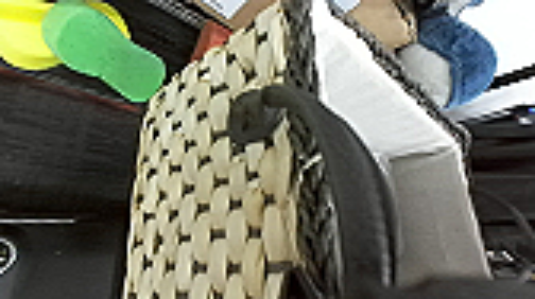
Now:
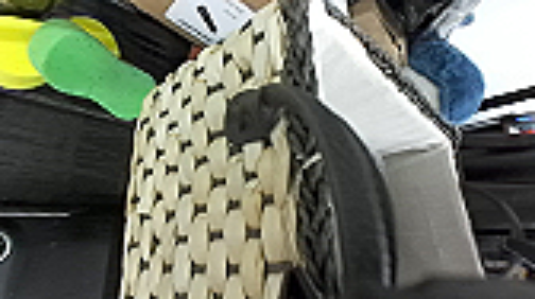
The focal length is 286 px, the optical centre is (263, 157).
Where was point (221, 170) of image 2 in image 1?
[224, 169]
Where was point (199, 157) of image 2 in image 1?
[202, 157]
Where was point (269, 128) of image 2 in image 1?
[271, 129]
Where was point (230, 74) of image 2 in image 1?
[234, 74]
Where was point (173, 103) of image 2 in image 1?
[179, 103]
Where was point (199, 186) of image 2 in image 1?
[202, 185]
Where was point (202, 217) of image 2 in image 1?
[204, 217]
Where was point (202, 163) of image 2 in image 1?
[205, 163]
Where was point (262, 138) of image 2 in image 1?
[265, 138]
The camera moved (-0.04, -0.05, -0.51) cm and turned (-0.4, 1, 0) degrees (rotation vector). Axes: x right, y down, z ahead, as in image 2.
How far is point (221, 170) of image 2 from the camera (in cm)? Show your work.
In image 1: (224, 169)
Lens distortion: small
Corrected for the turn = (224, 169) rotated by (0.4, -1, 0) degrees = (219, 167)
Shift in y = 167 − 170 = -3 px, too small to triangulate
Estimated depth ≈ 14.6 cm
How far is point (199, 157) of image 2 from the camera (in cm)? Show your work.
In image 1: (202, 157)
Lens distortion: small
Corrected for the turn = (202, 157) rotated by (0.4, -1, 0) degrees = (197, 155)
Shift in x = 197 − 199 = -2 px, too small to triangulate
Estimated depth ≈ 16.1 cm
